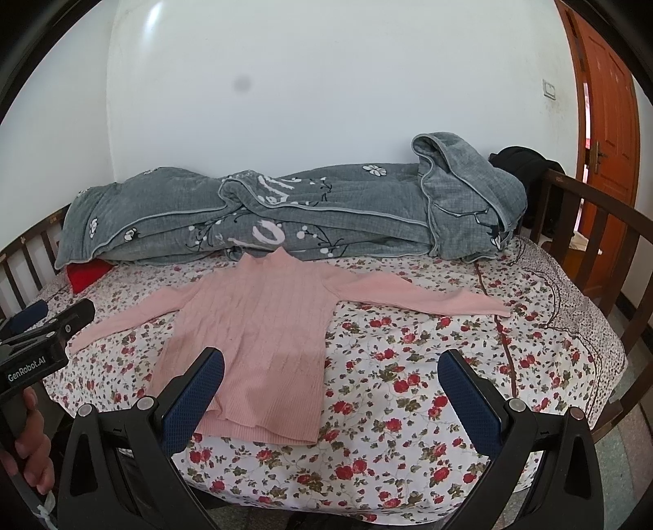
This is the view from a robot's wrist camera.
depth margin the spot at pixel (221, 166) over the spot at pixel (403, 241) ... 235mm
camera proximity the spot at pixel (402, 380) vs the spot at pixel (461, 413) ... the spot at pixel (461, 413)
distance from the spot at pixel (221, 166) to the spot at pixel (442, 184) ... 865mm
